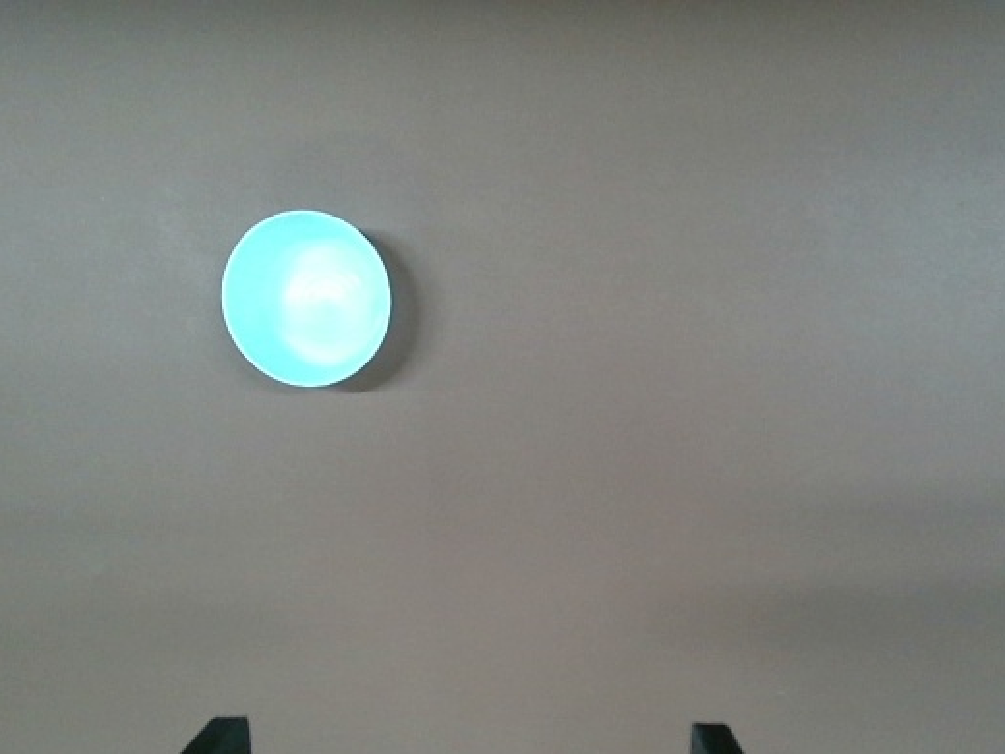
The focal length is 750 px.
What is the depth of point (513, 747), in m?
0.609
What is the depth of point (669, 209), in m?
0.538
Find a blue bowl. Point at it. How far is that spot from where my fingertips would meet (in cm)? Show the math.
Where the fingertips would meet: at (477, 739), depth ≈ 16.4 cm
Blue bowl: at (304, 285), depth ≈ 55.5 cm
Forward = object depth - fingertip depth = 55.5 - 16.4 = 39.1 cm
Right of the fingertips ≈ -15.4 cm
Down from the fingertips ≈ -19.5 cm
Straight-line distance = √(forward² + right² + down²) = √(39.1² + (-15.4)² + (-19.5)²) = 46.3 cm
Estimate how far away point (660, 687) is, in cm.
59.4
